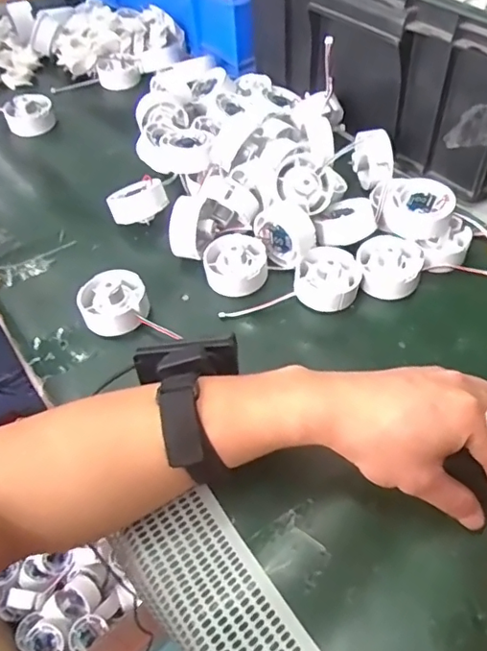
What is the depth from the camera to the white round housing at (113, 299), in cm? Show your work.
Edges: (76, 303), (149, 303)
True size across the view ≈ 6.2 cm
Apparent size = 149 - 76 = 73 px
Focal length ≈ 550 px
Depth = focal length * true size / apparent size = 550 * 6.2 / 73 = 46.7 cm
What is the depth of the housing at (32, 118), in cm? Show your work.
Edges: (3, 115), (55, 115)
True size across the view ≈ 6.5 cm
Apparent size = 55 - 3 = 52 px
Depth = focal length * true size / apparent size = 550 * 6.5 / 52 = 68.8 cm
